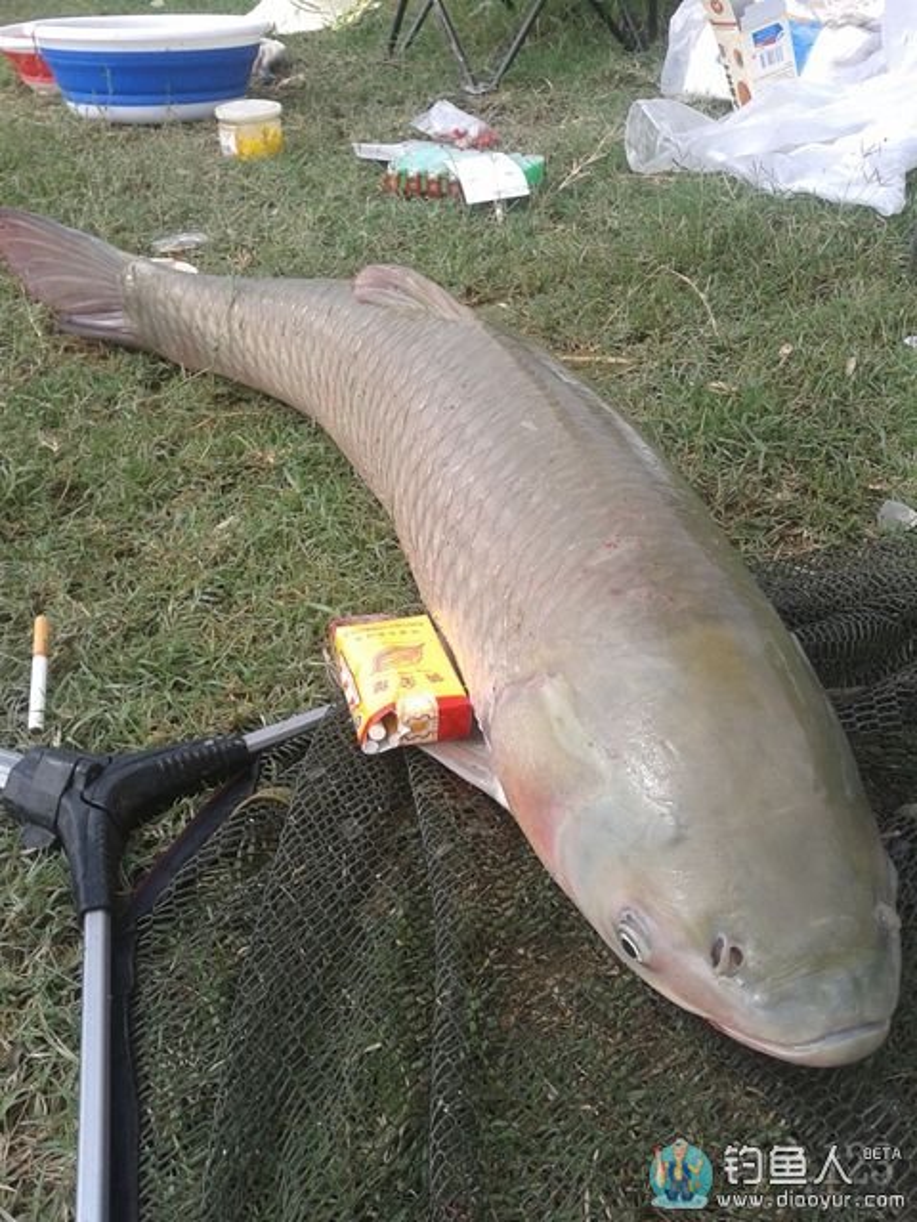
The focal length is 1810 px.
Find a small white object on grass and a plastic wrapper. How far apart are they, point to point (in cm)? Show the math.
Small white object on grass: pixel (39, 673), depth: about 106.0 cm
Plastic wrapper: pixel (455, 126), depth: about 208.1 cm
Difference in the image plane: about 64.0 cm
Depth difference = 208.1 - 106.0 = 102.1 cm
Distance = sqrt(difference in the image plane^2 + depth difference^2) = sqrt(64.0^2 + 102.1^2) = 120.5 cm
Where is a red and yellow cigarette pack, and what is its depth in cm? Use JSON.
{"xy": [400, 682], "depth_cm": 95.7}
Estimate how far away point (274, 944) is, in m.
0.871
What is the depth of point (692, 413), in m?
1.317
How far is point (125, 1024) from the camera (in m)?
0.852
